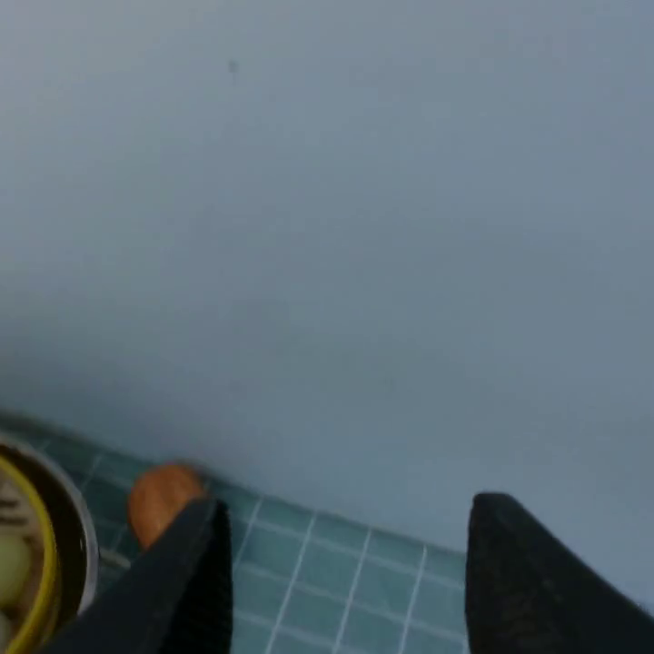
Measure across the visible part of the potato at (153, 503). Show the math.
Real span ≈ 6.4 cm
Endpoints: (130, 525), (193, 467)
Span in pixels = sqrt((193 - 130)^2 + (525 - 467)^2) = 86 px
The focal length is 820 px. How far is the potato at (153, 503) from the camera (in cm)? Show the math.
Distance from the camera = focal length * real span / span in pixels = 820 * 6.4 / 86 = 61.0 cm
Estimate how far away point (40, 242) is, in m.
0.55
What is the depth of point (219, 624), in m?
0.10
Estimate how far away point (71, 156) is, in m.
0.48
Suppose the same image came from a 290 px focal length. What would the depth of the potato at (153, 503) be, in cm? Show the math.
Distance from the camera = focal length * real span / span in pixels = 290 * 6.4 / 86 = 21.6 cm
